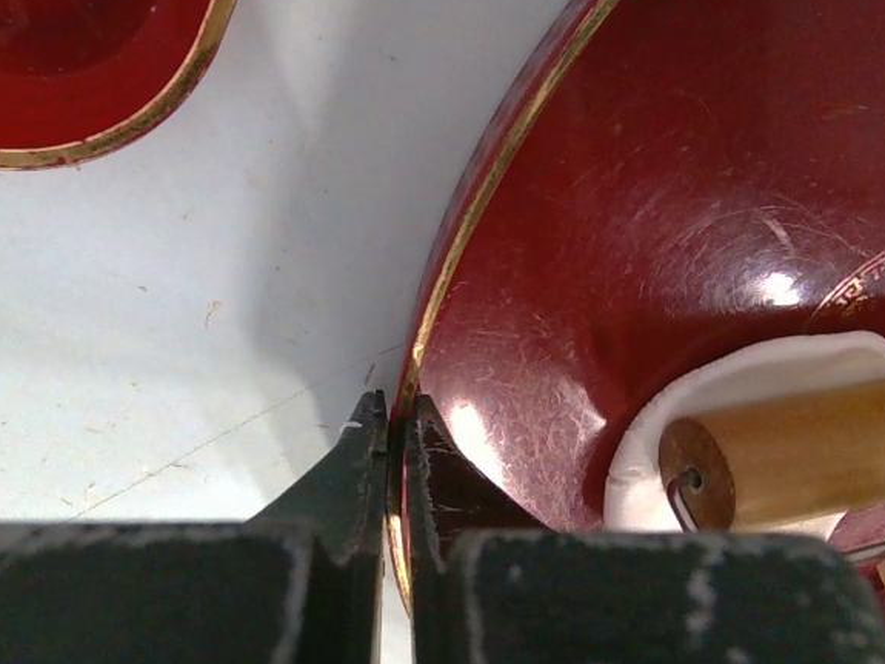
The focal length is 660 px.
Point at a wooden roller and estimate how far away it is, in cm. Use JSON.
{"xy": [785, 461], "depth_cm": 14.5}
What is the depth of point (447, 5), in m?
0.112
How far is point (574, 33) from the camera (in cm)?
11.3
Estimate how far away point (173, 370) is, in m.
0.136
